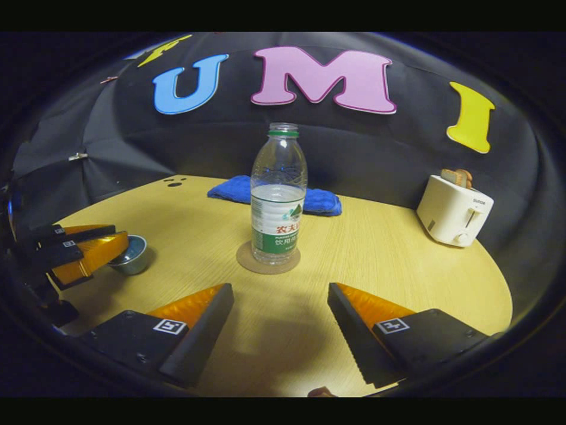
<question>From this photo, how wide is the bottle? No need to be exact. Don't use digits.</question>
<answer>six centimetres</answer>
